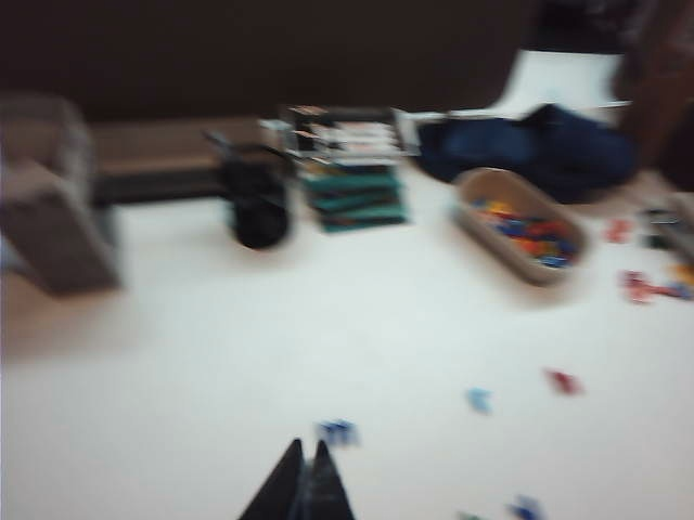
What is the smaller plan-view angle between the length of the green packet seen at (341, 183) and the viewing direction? about 77 deg
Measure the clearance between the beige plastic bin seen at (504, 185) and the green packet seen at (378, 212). about 6.9 centimeters
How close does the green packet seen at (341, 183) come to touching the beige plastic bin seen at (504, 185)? about 7.8 centimeters
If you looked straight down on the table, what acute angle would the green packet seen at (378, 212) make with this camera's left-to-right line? about 8 deg
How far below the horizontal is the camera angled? about 51 deg
